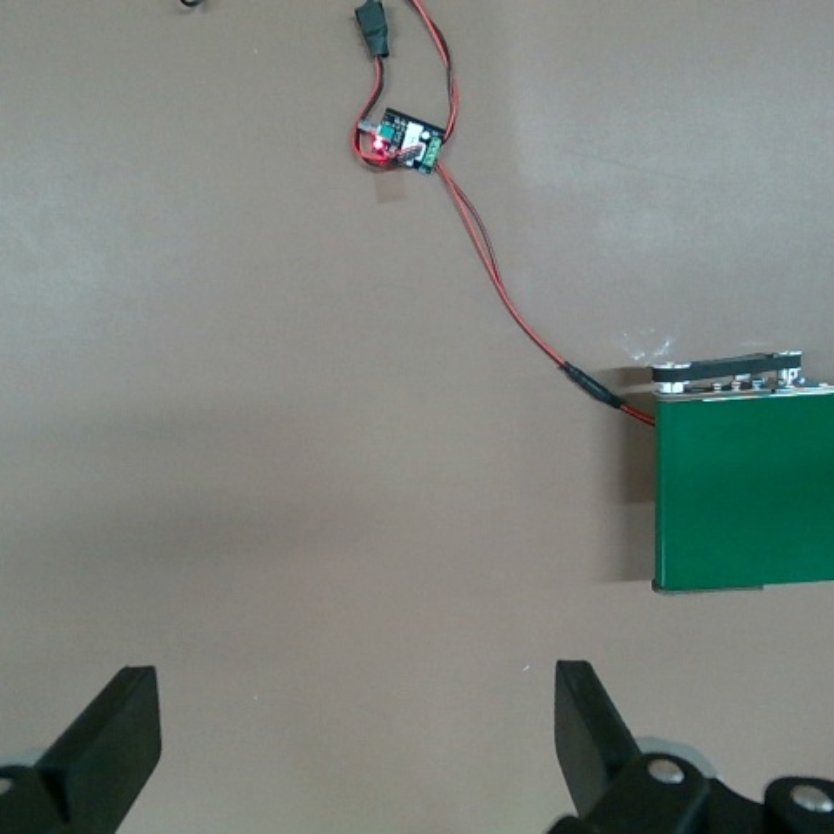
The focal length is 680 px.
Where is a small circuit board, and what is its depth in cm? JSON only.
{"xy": [403, 138], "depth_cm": 51.4}
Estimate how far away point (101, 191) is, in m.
0.535
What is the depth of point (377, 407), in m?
0.567
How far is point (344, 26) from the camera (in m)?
0.509
